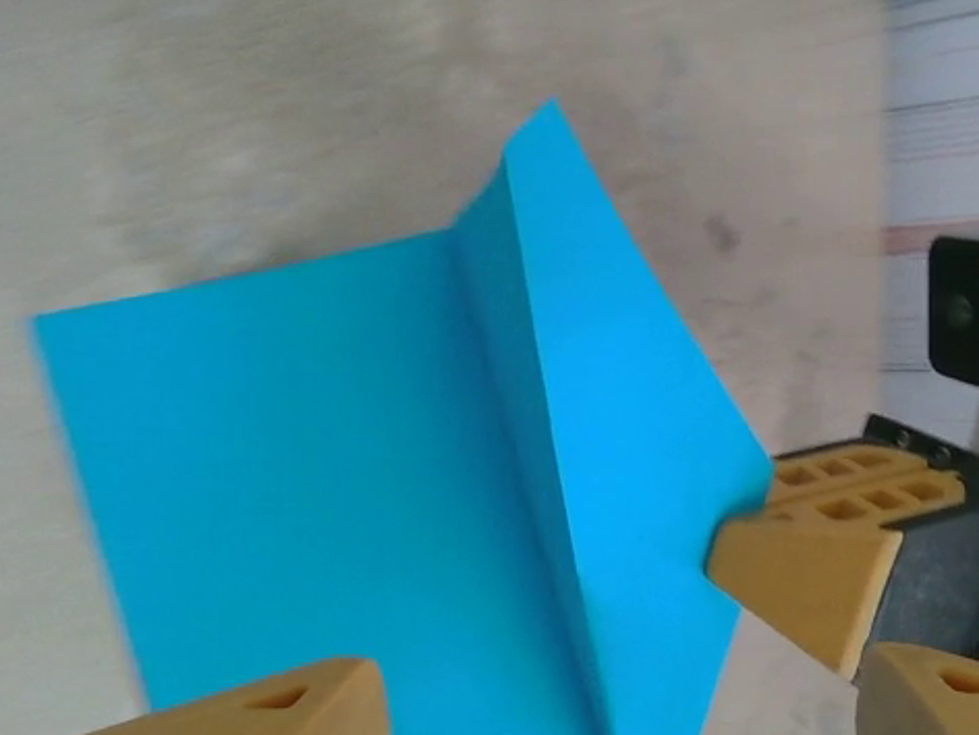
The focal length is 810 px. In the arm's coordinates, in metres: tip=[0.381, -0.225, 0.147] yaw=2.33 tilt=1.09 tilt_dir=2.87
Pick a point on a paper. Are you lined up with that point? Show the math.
Paper: pixel (453, 455)
Where the gripper would land if lowered vertically: (64, 560)
Offset right in the picture ~ 0.062 m
Offset up in the picture ~ 0.020 m
Picture right, in the arm's axes = (cos(yaw), sin(yaw)) = (cos(2.33), sin(2.33)) = (-0.688, 0.725)
Picture up, in the arm's axes = (-sin(yaw), cos(yaw)) = (-0.725, -0.688)
Move = offset right * picture right + offset up * picture up = 0.062 * (-0.688, 0.725) + 0.020 * (-0.725, -0.688) = (-0.057, 0.031) m
New position = tip + move = (0.381, -0.225) + (-0.057, 0.031) = (0.324, -0.194) m
Distance to move = sqrt((-0.057)**2 + 0.031**2) = 0.065 m
Lined up (within 0.02 m)? 0.065 >= 0.02, so no
